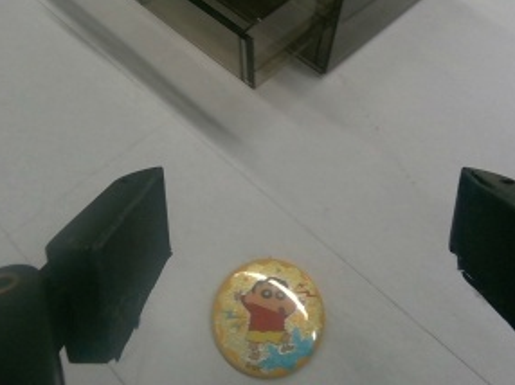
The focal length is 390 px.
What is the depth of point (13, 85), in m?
0.210
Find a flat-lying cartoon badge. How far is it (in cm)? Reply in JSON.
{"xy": [269, 304], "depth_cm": 15.3}
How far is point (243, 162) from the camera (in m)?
0.193
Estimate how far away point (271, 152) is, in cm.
19.8
